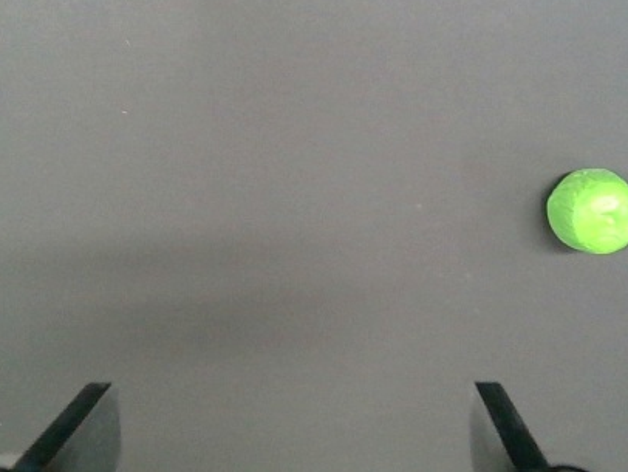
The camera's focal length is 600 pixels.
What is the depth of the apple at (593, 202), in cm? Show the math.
Physical size ≈ 7.5 cm
Edge pixels: (593, 169), (593, 254)
Size in the image = 254 - 169 = 85 px
Distance from the camera = focal length × physical size / size in the image = 600 × 7.5 / 85 = 52.9 cm
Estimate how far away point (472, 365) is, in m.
0.61
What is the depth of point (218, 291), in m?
0.59
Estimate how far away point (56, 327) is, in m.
0.60
